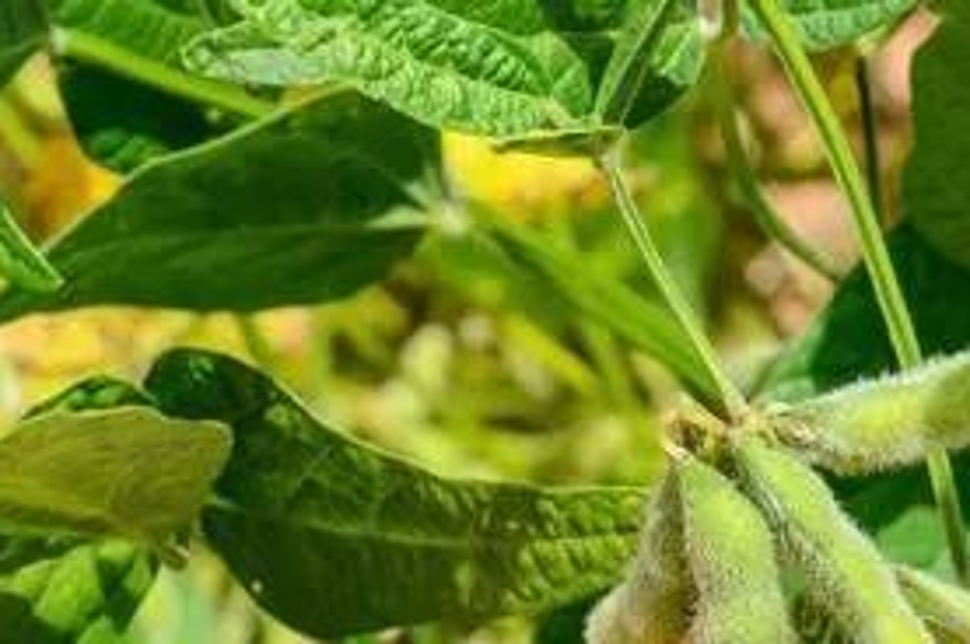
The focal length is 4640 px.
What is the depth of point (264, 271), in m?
0.705
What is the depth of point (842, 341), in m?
0.712
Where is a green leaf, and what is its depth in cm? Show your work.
Pixel: (383, 519)
Edges: (148, 390), (607, 586)
Size in the image = sqrt((607 - 148)^2 + (586 - 390)^2) = 499 px
Actual size ≈ 7.4 cm
Distance = focal length * actual size / size in the image = 4640 * 7.4 / 499 = 68.8 cm
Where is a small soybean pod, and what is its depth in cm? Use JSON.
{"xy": [730, 621], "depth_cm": 58.6}
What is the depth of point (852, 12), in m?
0.636
